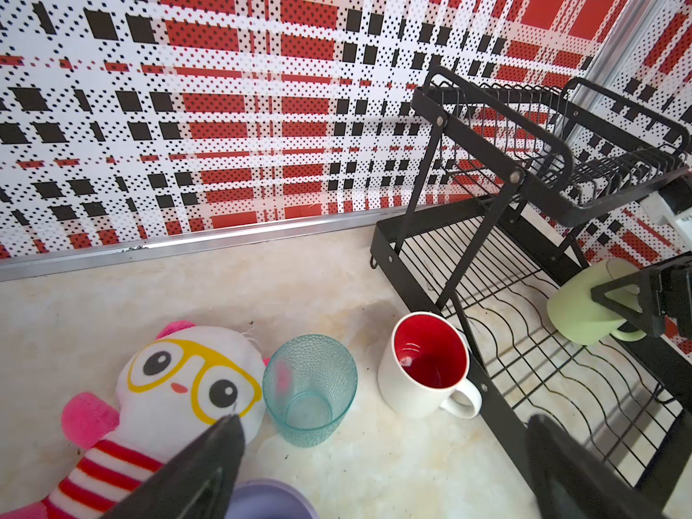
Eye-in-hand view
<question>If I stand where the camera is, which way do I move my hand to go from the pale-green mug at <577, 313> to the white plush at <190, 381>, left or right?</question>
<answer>left</answer>
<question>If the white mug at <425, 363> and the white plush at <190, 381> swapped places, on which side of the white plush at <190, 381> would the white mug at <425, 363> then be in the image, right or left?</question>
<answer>left</answer>
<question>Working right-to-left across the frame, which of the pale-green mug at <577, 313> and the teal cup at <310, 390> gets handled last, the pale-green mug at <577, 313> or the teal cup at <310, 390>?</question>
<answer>the teal cup</answer>
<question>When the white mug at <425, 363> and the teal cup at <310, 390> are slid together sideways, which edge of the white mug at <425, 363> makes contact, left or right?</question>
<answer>left</answer>
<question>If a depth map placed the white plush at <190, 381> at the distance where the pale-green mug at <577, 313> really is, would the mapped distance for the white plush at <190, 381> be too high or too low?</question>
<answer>too high</answer>
